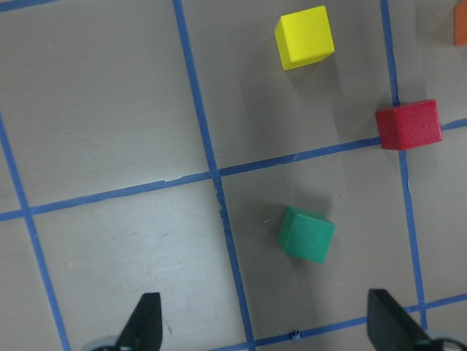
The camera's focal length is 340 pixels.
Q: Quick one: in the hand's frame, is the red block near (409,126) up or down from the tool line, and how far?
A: 9.1 cm up
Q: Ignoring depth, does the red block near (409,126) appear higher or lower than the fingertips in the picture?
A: higher
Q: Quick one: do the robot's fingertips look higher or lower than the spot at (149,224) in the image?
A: lower
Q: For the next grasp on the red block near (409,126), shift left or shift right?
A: right
